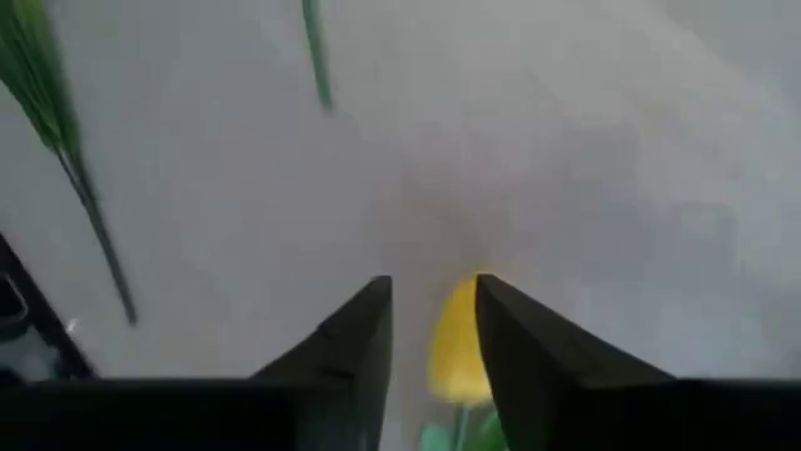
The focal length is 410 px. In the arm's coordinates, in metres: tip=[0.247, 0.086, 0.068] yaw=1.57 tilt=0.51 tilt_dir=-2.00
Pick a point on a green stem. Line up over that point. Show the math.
Green stem: pixel (463, 412)
Spot straight below the gripper: (504, 241)
Offset right in the picture ≈ -0.016 m
Offset up in the picture ≈ -0.087 m
Picture right, in the arm's axes = (cos(yaw), sin(yaw)) = (cos(1.57), sin(1.57)) = (0.001, 1.000)
Picture up, in the arm's axes = (-sin(yaw), cos(yaw)) = (-1.000, 0.001)
Move = offset right * picture right + offset up * picture up = -0.016 * (0.001, 1.000) + (-0.087) * (-1.000, 0.001) = (0.087, -0.016) m
Target = tip + move = (0.247, 0.086) + (0.087, -0.016) = (0.334, 0.070) m
Length of the move = sqrt(0.087^2 + (-0.016)^2) = 0.088 m
Already lined up (within 0.02 m)? 0.088 >= 0.02, so no
